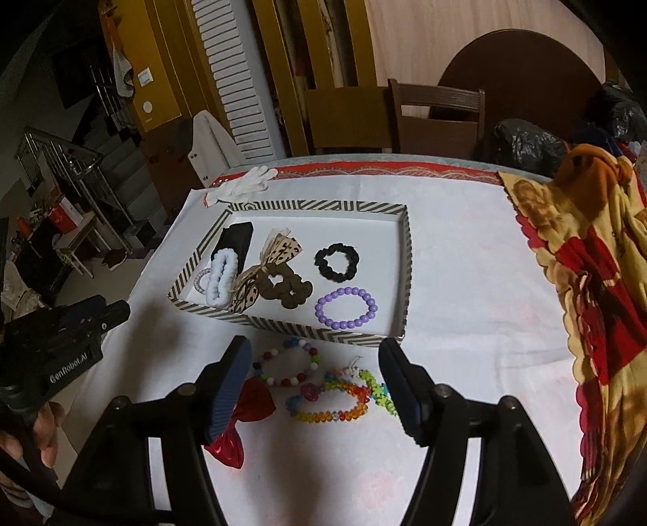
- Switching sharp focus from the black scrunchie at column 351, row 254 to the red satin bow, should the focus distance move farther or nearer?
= nearer
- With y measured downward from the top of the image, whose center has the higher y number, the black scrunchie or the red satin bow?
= the red satin bow
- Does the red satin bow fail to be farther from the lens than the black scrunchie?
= yes
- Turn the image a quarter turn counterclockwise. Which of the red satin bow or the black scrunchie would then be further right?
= the red satin bow
